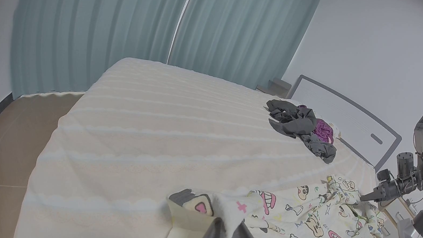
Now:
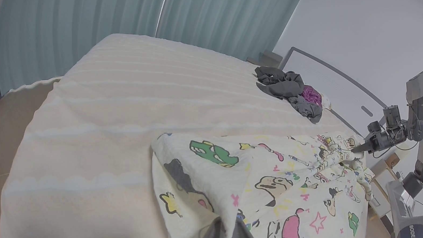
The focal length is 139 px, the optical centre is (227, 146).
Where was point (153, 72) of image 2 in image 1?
[165, 116]
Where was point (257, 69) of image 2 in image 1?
[269, 102]
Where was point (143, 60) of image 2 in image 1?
[156, 97]
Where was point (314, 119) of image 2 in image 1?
[327, 159]
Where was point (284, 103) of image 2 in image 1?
[297, 142]
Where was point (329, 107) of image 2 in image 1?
[339, 135]
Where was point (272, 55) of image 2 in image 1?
[281, 83]
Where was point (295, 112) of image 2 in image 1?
[309, 152]
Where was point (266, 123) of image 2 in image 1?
[283, 179]
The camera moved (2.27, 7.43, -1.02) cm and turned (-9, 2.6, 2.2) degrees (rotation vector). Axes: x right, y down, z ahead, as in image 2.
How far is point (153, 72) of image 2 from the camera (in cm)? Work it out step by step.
Same point in image 1: (165, 116)
Lens distortion: too large to triangulate
Depth by eye ≈ 30.6 cm
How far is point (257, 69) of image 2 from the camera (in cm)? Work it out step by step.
Same point in image 1: (269, 102)
Lens distortion: too large to triangulate
Depth by eye ≈ 78.8 cm
